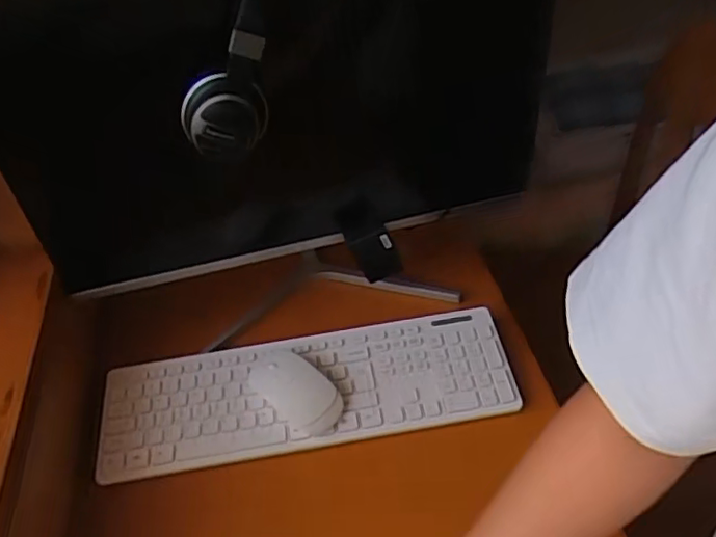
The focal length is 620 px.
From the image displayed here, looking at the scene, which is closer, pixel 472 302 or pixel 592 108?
pixel 472 302

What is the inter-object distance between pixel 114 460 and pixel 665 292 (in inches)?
21.17

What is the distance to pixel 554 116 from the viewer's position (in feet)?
4.49

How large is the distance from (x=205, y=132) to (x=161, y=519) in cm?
36.6

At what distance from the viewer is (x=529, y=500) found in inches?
16.76

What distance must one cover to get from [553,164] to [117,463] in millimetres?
1090

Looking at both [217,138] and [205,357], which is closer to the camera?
[217,138]

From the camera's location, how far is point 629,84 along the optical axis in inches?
55.26

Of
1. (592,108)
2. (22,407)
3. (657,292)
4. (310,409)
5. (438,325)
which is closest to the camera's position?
(657,292)

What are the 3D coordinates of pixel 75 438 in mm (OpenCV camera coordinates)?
(-271, 163, 600)

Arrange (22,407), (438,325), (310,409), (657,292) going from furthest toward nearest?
(438,325) → (310,409) → (22,407) → (657,292)

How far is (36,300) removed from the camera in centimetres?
64.5

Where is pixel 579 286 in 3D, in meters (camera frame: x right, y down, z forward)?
(0.142, 0.011, 0.397)

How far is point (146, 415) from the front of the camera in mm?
657

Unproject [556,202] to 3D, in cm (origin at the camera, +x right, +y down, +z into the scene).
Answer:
(41.2, -13.8, 128.3)

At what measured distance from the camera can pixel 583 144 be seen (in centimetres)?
138.7

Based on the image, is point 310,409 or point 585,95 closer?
point 310,409

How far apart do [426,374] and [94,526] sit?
1.158 feet

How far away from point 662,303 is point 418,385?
14.75 inches

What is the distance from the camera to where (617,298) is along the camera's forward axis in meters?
0.35

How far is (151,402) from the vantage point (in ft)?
2.18

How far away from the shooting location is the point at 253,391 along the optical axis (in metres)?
0.66
